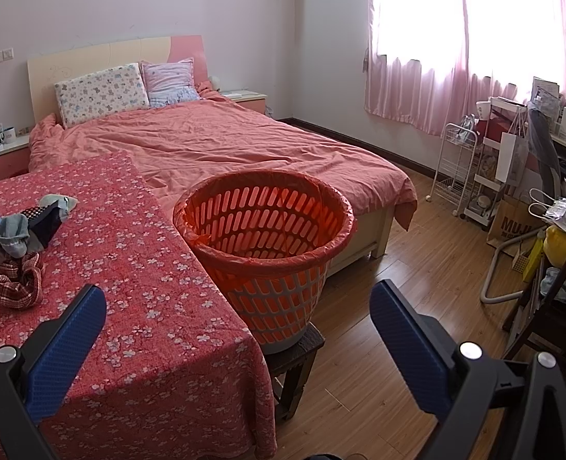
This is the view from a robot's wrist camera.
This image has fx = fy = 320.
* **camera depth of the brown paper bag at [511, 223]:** 148.7 centimetres
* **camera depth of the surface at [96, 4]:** 159.8 centimetres
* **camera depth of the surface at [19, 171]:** 152.0 centimetres
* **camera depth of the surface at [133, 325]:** 26.2 centimetres
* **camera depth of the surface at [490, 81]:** 163.6 centimetres
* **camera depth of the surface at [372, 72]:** 235.4 centimetres
